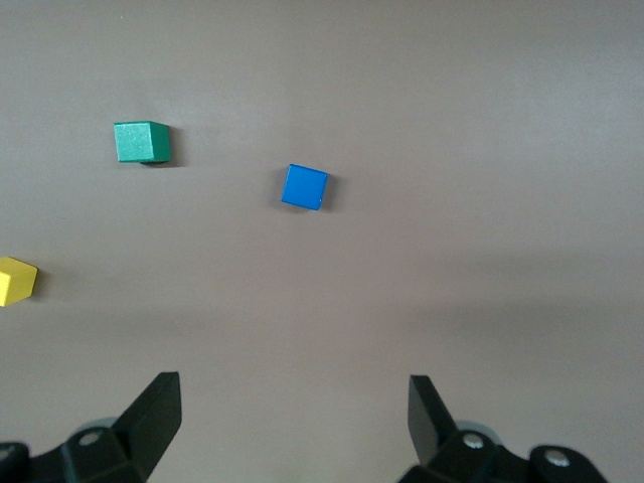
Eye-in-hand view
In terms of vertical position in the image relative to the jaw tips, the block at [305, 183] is further up.
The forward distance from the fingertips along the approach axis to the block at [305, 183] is 33 cm.
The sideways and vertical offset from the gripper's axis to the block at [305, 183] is 1 cm left and 10 cm up.
